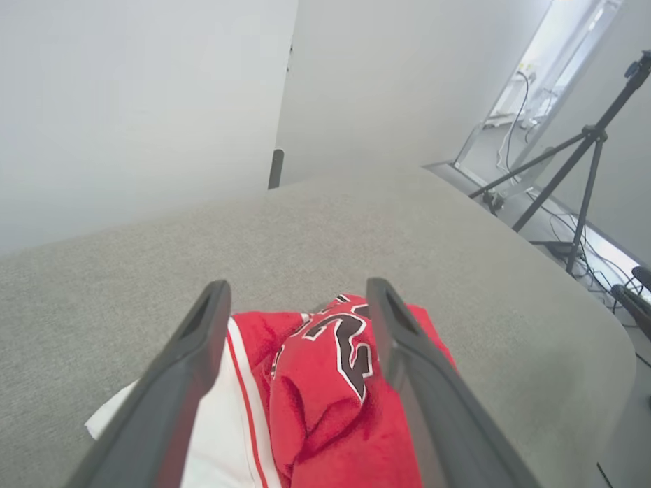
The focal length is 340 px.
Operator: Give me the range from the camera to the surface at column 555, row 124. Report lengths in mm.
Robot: 1488 millimetres
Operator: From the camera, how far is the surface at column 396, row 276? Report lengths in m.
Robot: 0.439 metres
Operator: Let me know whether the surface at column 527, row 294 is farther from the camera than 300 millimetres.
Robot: Yes
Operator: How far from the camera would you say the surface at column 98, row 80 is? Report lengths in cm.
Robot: 43.0 centimetres
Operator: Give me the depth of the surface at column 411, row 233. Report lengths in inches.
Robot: 20.4 inches
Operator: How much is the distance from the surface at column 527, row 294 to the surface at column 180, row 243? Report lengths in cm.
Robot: 46.7 centimetres
